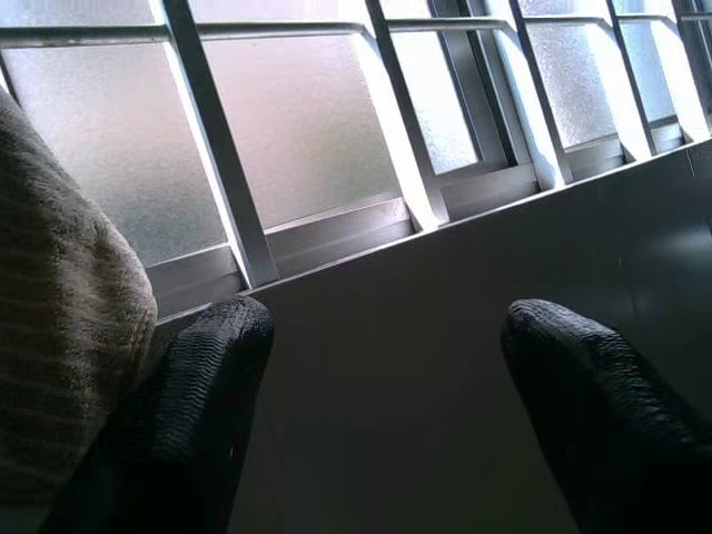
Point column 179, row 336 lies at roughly 77 millimetres from the camera.
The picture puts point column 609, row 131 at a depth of 635 millimetres.
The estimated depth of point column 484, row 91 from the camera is 515 millimetres.
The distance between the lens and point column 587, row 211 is 417 millimetres.
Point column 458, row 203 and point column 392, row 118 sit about 109 millimetres from each other.
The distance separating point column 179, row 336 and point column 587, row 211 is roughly 420 millimetres.
